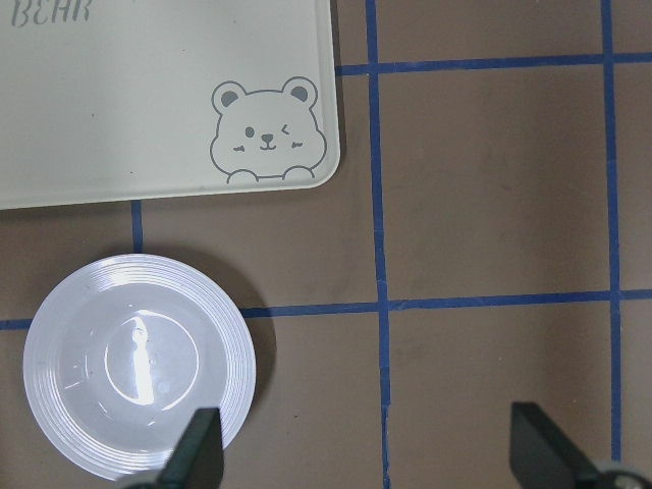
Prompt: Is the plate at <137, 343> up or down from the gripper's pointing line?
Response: Down.

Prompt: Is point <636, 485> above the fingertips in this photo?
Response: No.

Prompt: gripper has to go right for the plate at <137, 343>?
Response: No.

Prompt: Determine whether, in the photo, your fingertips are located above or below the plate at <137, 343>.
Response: Below.

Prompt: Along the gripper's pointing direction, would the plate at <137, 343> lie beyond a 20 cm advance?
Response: Yes.

